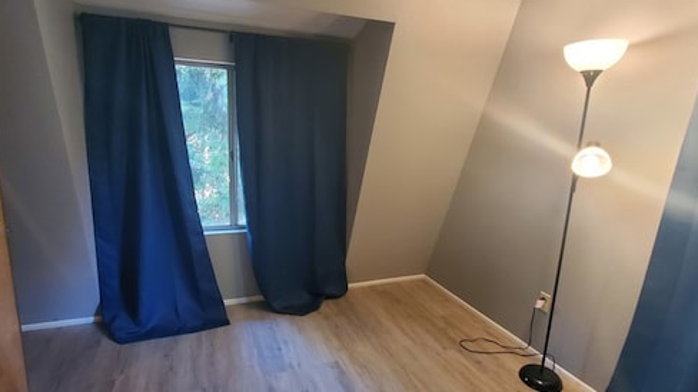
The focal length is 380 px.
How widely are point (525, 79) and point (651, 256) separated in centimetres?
124

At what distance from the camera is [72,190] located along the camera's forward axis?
2195mm

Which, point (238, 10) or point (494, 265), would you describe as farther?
point (494, 265)

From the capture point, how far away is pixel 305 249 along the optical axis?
2.97 meters

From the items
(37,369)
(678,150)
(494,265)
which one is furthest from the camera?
(494,265)

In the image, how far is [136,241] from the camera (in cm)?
244

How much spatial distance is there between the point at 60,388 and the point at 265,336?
111 cm

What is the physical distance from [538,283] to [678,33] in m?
1.46

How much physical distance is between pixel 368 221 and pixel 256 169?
967mm

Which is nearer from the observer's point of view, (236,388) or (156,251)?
(236,388)

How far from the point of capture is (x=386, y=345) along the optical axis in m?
2.47

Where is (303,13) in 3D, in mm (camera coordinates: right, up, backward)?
(-289, 1151, -2439)

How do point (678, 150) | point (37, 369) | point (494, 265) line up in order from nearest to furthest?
point (678, 150) < point (37, 369) < point (494, 265)

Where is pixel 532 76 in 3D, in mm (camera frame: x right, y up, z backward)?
(1112, 723, -2392)

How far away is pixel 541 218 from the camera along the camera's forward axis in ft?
7.92

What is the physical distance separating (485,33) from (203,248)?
229 centimetres

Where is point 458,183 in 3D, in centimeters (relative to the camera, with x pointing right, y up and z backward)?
(87, 9, -313)

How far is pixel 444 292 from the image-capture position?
130 inches

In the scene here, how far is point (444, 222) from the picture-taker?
10.9 feet

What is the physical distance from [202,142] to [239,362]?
150 cm

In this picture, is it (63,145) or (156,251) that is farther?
(156,251)

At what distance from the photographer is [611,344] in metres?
1.99

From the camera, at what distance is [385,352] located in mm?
2392
